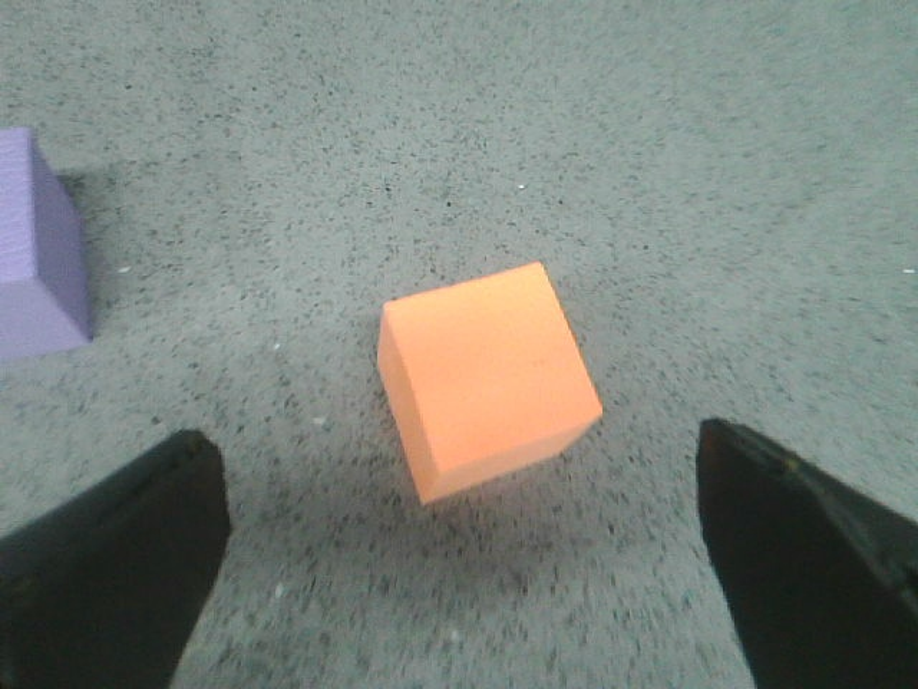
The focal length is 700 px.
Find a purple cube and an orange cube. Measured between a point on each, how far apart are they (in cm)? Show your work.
Purple cube: at (43, 273), depth: about 23.0 cm
Orange cube: at (485, 379), depth: about 22.8 cm
Difference in the image plane: about 14.7 cm
Depth difference = 23.0 - 22.8 = 0.2 cm
Straight-line distance = sqrt(difference in the image plane^2 + depth difference^2) = sqrt(14.7^2 + 0.2^2) = 14.7 cm
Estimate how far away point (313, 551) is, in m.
0.26
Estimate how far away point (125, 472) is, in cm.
8.4
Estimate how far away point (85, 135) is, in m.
0.31
